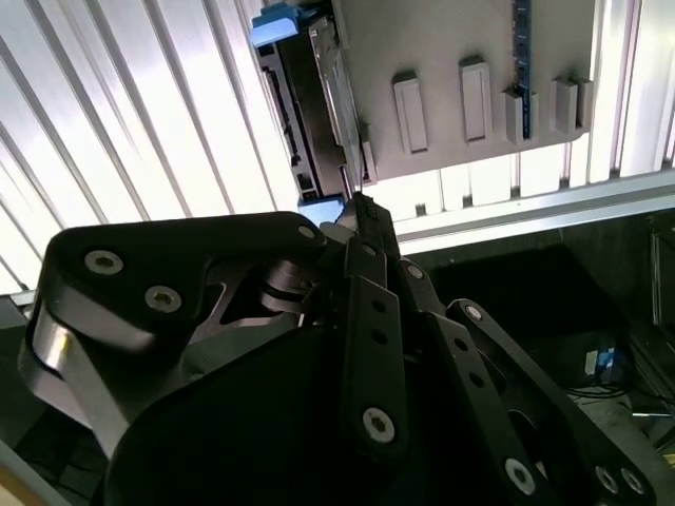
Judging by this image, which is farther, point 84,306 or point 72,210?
point 72,210

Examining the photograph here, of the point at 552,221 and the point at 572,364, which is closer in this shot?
the point at 552,221

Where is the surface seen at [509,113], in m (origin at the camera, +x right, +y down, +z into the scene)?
(0.123, -0.097, 0.294)

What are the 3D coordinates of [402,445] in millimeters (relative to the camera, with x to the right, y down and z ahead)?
(10, 30, 63)

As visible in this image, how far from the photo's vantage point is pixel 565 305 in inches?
42.21

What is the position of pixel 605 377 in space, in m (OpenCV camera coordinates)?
(0.712, 0.337, 1.091)

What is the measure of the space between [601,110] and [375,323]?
1.026 ft

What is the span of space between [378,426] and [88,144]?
1.169ft

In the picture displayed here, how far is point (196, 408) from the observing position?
0.202 ft

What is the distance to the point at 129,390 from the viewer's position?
0.224 feet

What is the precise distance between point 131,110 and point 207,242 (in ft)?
0.925

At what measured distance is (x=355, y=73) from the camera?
0.292 m

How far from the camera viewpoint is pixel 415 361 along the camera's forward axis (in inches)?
3.71

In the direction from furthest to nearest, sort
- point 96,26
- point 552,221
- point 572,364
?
1. point 572,364
2. point 552,221
3. point 96,26

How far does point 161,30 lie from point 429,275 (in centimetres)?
115.2

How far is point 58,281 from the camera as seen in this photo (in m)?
0.069

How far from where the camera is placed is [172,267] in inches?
3.18

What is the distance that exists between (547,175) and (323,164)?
23.8 centimetres

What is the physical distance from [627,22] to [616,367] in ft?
3.464

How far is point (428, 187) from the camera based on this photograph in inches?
13.59

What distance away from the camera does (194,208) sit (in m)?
0.362

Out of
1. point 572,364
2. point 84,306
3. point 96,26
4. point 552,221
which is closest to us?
point 84,306

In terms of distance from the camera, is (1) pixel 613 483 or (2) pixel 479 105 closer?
(1) pixel 613 483
